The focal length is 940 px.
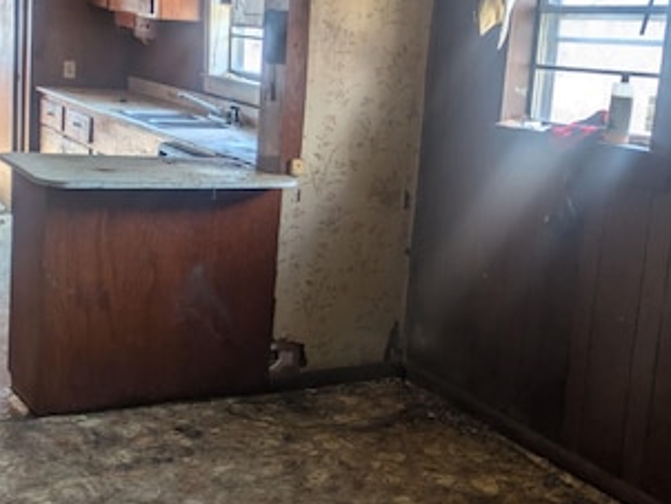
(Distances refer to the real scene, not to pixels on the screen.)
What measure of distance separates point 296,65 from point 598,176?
4.10 feet

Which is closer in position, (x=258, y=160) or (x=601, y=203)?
(x=601, y=203)

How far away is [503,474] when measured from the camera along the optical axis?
3143 millimetres

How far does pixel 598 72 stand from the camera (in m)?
3.15

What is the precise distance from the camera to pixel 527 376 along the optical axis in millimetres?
3350

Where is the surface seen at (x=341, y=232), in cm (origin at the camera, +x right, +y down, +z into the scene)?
(3, -8, 382)

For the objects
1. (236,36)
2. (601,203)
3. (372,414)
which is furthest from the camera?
(236,36)

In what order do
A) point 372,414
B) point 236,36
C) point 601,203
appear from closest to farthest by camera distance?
point 601,203, point 372,414, point 236,36

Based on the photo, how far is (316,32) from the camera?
3575 mm

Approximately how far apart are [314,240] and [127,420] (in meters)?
0.96

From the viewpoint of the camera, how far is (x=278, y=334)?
12.5ft

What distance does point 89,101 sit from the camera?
240 inches

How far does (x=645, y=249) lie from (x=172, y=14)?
3.83m

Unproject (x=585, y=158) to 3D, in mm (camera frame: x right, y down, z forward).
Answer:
(820, -307, 3016)

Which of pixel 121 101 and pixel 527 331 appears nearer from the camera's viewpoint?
pixel 527 331

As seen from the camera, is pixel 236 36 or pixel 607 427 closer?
pixel 607 427

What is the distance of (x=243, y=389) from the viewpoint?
3.73 m

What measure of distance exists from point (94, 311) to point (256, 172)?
2.58ft

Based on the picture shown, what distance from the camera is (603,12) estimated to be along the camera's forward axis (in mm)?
3042

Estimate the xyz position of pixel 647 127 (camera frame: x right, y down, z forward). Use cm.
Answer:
(102, -41, 297)

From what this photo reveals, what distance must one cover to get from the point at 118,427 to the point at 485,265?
4.65ft

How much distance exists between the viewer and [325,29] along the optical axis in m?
3.59

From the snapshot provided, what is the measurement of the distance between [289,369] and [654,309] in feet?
5.18
